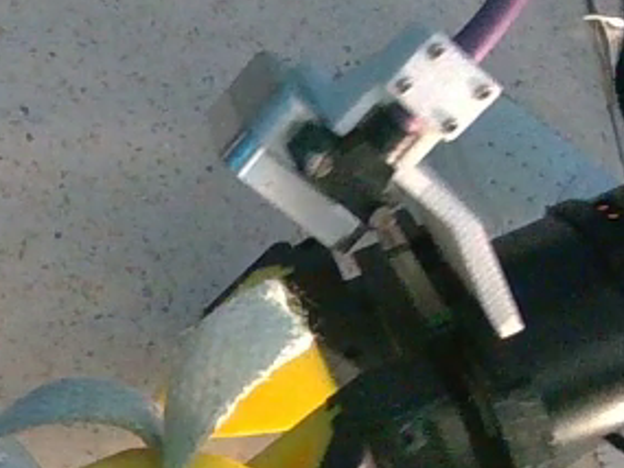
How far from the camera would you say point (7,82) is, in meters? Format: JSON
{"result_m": 0.315}

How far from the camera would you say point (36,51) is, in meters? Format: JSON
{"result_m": 0.327}

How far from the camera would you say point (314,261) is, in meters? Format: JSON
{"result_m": 0.257}

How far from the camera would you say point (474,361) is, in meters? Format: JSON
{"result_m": 0.202}

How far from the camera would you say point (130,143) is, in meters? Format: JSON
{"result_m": 0.334}

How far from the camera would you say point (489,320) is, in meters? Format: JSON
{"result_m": 0.206}

